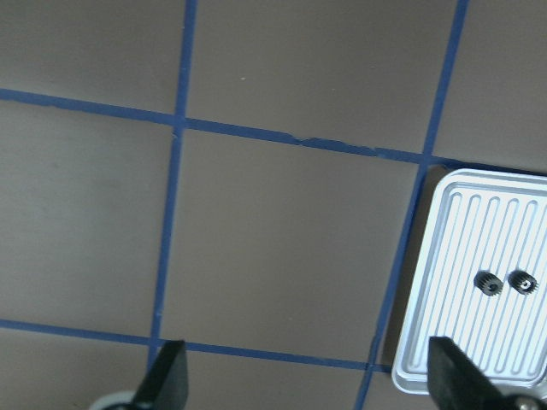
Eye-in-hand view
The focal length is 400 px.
<question>from the fingertips to the small black bearing gear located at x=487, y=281, what's the x, y, z offset in centimetres? axes are x forward, y left, z up.</question>
<answer>(25.2, -20.9, -2.2)</answer>
